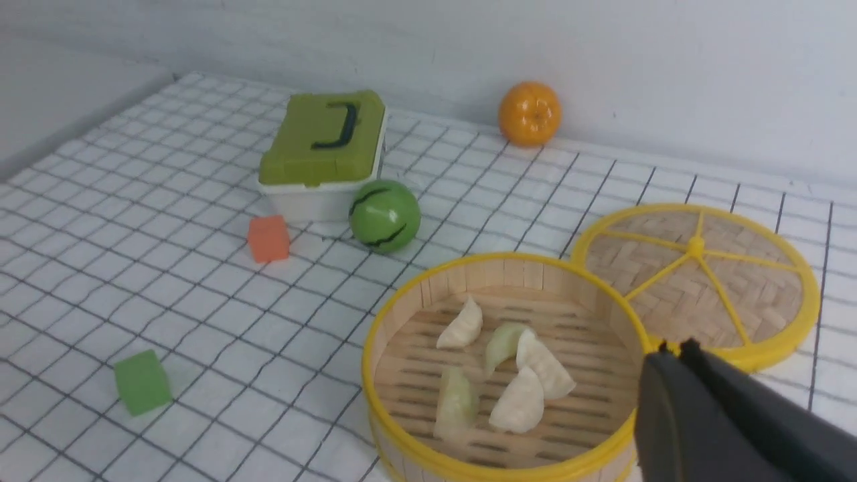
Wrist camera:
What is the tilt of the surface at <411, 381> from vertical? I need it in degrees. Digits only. 87
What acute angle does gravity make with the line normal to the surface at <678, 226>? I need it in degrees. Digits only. 10
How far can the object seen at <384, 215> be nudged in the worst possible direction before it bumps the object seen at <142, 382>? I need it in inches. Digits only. 8.6
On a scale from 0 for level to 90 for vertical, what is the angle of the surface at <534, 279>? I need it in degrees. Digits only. 85
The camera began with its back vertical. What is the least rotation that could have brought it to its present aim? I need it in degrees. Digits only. 39
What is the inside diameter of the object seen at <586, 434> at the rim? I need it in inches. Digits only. 8.4
